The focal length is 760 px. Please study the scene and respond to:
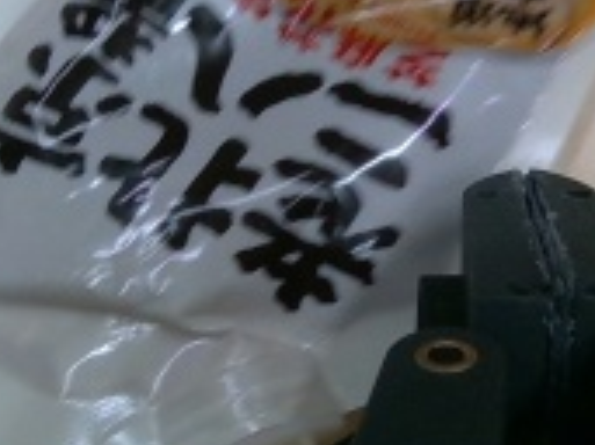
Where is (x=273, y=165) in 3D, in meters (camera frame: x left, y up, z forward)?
(0.003, 0.009, 0.116)

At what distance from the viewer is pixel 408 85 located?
0.378ft

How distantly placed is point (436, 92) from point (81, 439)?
0.072 m

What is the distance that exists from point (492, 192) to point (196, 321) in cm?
4.9

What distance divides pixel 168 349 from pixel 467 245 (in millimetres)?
53

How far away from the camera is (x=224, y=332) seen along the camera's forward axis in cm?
11.7

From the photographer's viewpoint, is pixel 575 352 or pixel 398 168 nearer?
pixel 575 352

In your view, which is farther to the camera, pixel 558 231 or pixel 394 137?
pixel 394 137

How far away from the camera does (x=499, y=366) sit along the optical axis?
0.066 metres

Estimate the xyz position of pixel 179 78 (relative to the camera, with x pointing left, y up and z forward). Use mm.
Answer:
(17, 22, 118)

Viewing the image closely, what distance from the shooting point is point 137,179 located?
0.119 metres

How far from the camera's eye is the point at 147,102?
0.119 meters

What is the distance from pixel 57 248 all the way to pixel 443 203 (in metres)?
0.058

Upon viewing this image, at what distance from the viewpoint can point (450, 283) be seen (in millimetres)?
86

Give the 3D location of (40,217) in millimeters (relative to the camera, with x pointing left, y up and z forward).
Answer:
(37, 1, 122)

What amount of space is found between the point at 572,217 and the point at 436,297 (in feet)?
0.062

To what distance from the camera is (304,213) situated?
11.4 cm

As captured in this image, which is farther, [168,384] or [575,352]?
[168,384]

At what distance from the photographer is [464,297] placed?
8.0 cm

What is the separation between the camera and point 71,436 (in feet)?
0.383
